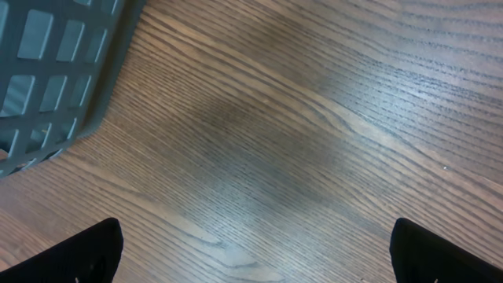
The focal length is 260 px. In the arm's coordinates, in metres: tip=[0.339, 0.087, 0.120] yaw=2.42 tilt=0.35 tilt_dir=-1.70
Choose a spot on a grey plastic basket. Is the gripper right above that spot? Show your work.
Grey plastic basket: pixel (65, 36)
Spot straight below the gripper: (281, 157)
Offset right in the image: about -0.133 m
Offset up in the image: about 0.088 m
Image right, in the arm's axes = (cos(yaw), sin(yaw)) = (cos(2.42), sin(2.42)) = (-0.751, 0.661)
Image up, in the arm's axes = (-sin(yaw), cos(yaw)) = (-0.661, -0.751)
Move = offset right * image right + offset up * image up = -0.133 * (-0.751, 0.661) + 0.088 * (-0.661, -0.751) = (0.042, -0.154) m
Goal = tip + move = (0.339, 0.087) + (0.042, -0.154) = (0.381, -0.067) m
Length of the move = sqrt(0.042^2 + (-0.154)^2) = 0.160 m
Lined up (within 0.02 m)? 0.160 >= 0.02, so no
